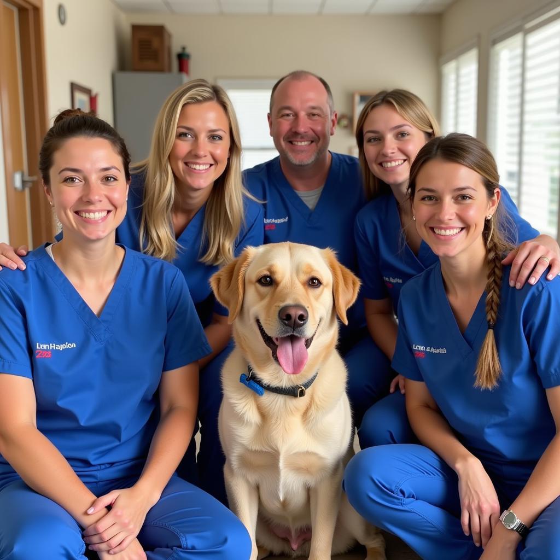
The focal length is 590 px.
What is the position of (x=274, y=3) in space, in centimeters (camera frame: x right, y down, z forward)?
(-6, -308, 657)

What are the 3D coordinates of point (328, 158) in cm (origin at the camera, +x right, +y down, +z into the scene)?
(22, -54, 264)

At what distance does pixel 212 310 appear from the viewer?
2238mm

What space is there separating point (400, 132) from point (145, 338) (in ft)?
3.99

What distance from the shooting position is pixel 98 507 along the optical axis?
1.33 metres

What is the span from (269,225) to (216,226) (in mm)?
403

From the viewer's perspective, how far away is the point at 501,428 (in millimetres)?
1503

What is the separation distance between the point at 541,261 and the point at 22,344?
1.28 metres

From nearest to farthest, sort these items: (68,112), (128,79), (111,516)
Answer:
(111,516) → (68,112) → (128,79)

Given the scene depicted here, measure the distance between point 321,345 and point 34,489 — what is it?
31.6 inches

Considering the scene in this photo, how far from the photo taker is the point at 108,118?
641 cm

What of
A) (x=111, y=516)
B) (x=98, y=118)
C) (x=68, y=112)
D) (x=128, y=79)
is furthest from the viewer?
(x=128, y=79)

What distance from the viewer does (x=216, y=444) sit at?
2070mm

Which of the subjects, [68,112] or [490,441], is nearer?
[490,441]

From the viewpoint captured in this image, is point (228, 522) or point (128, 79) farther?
point (128, 79)

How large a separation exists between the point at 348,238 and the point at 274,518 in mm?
1183

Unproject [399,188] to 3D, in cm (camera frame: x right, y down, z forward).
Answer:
(45, -34, 222)

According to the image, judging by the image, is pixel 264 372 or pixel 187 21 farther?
pixel 187 21

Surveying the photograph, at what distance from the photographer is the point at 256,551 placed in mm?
1678

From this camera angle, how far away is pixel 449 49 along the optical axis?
6.93m

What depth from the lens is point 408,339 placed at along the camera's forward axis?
5.67 ft

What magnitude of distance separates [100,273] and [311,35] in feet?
21.2

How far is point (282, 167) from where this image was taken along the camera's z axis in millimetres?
2607
